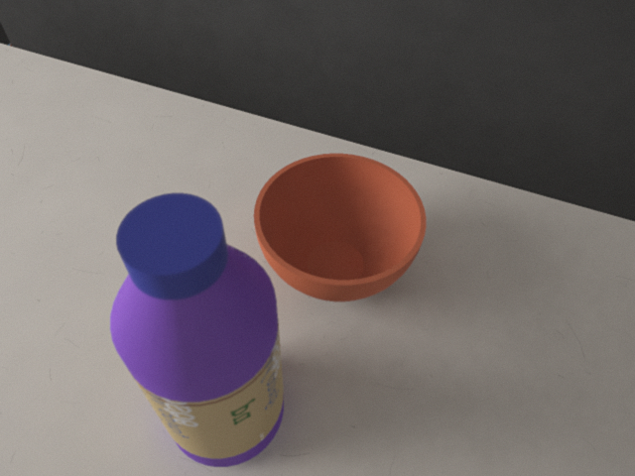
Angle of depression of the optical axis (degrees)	52
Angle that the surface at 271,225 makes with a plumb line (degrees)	23
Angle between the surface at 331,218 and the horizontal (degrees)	47
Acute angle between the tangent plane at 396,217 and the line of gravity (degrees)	25
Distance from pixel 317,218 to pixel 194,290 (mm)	176
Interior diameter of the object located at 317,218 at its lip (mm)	85
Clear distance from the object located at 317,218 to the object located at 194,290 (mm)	29
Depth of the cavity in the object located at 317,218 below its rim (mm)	47
